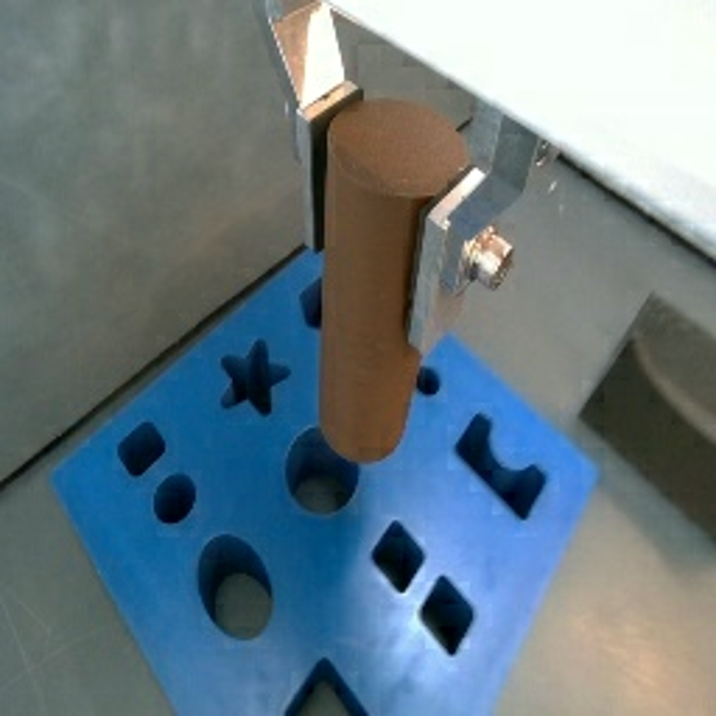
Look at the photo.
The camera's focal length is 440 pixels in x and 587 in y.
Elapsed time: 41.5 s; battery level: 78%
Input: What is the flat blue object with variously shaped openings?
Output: It is a board with shaped holes for fitting pegs into.
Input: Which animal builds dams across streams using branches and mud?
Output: The beaver
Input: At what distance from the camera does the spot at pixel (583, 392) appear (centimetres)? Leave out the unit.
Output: 35.6
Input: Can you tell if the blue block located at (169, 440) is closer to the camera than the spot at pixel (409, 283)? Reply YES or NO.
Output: NO
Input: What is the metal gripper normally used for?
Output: It is used for grasping and holding objects so they can be moved.
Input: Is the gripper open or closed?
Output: The gripper is closed around a brown peg.
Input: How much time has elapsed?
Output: The elapsed time is 41.5 s.
